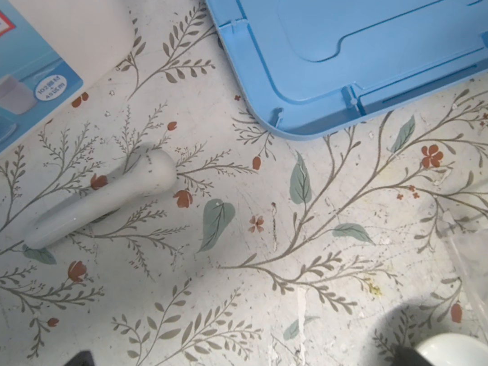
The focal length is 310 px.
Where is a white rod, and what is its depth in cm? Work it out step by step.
Pixel: (102, 199)
Edge pixels: (26, 236), (174, 162)
Apparent size = √((174 − 26)² + (236 − 162)²) = 165 px
True size ≈ 9.7 cm
Depth = focal length × true size / apparent size = 310 × 9.7 / 165 = 18.2 cm
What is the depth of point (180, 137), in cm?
20.3
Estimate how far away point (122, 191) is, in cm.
18.1
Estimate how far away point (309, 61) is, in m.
0.21
